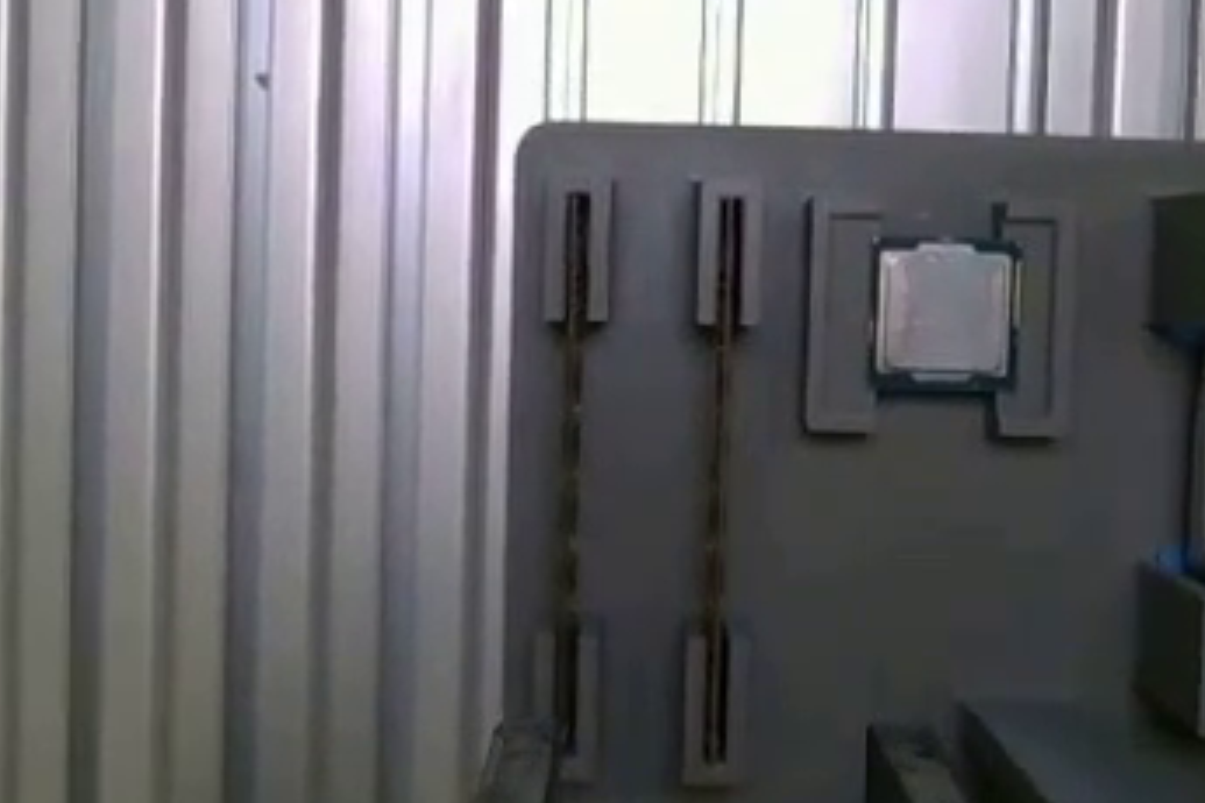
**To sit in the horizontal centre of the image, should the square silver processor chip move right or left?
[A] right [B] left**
[B] left

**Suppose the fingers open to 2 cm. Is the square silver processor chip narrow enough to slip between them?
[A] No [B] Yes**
[A] No

